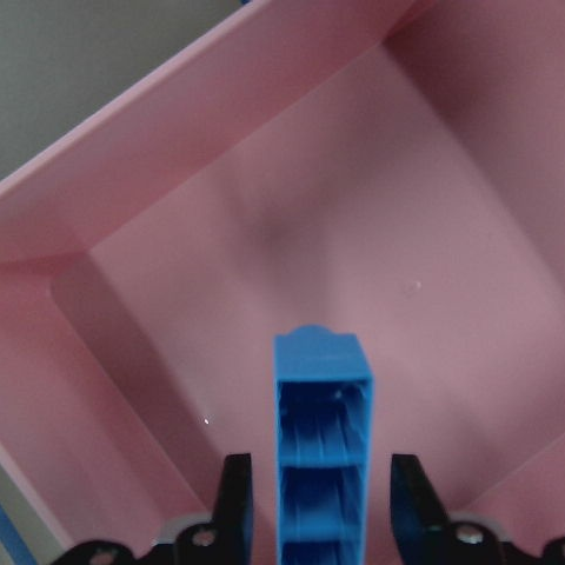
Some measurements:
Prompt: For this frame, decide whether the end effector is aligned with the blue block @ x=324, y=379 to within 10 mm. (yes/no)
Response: no

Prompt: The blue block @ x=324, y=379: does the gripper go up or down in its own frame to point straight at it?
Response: up

